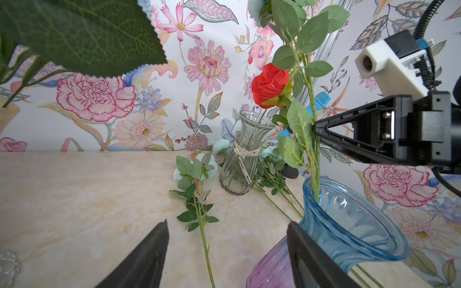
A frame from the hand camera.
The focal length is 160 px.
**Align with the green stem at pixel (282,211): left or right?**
Right.

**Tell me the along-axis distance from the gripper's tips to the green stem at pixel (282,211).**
Approximately 25.8 centimeters.

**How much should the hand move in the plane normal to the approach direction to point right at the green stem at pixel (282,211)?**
Right 15.2 centimeters, down 28.4 centimeters.

